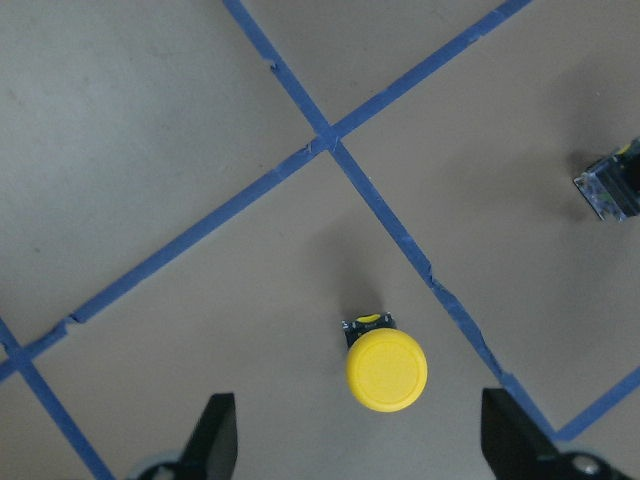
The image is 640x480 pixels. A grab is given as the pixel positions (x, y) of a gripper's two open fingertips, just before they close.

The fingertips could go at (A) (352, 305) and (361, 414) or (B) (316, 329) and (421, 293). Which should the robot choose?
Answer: A

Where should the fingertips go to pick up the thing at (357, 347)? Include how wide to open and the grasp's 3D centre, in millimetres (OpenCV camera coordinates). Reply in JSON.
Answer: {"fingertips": [[329, 373], [436, 343]], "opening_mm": 68, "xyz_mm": [37, 72, 284]}

